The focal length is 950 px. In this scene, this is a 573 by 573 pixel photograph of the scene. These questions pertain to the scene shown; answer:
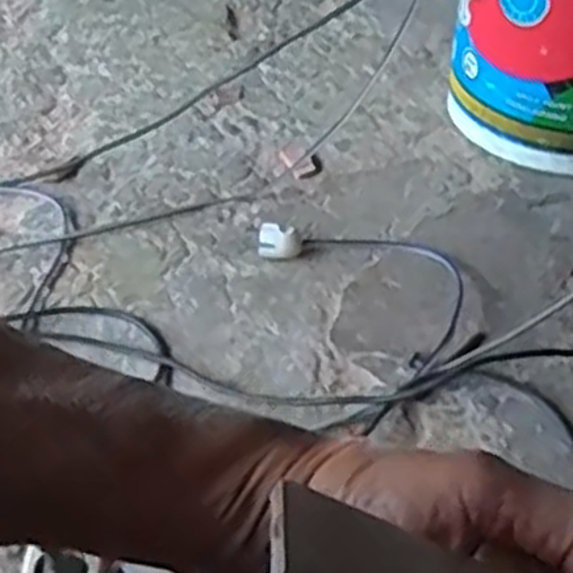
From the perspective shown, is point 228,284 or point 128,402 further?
point 228,284

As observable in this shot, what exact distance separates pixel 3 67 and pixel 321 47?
43.1 cm

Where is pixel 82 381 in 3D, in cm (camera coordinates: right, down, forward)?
(-6.2, 2.9, 29.4)

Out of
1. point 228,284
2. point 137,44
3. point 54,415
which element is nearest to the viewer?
point 54,415

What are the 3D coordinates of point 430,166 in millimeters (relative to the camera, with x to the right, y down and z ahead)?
(168, -140, 1103)

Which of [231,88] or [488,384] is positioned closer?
[488,384]

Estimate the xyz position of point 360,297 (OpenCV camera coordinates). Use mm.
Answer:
(73, 11, 936)

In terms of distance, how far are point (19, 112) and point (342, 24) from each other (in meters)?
0.472

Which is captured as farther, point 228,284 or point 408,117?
point 408,117

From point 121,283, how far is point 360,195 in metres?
0.286

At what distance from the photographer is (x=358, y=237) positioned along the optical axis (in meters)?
1.009

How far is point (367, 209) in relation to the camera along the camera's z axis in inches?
41.23

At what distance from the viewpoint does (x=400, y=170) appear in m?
1.103

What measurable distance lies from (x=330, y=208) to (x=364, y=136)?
14.5cm

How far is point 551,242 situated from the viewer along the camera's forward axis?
100.3cm

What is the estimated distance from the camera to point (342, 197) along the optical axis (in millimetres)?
1065

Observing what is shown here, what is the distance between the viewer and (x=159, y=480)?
11.58 inches

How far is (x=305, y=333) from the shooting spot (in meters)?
0.907

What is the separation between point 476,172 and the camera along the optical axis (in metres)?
1.095

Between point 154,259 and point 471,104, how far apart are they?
425 mm

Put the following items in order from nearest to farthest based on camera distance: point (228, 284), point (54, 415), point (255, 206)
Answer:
point (54, 415) → point (228, 284) → point (255, 206)

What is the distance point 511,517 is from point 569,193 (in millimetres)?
850

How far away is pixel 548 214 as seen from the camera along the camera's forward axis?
40.83 inches
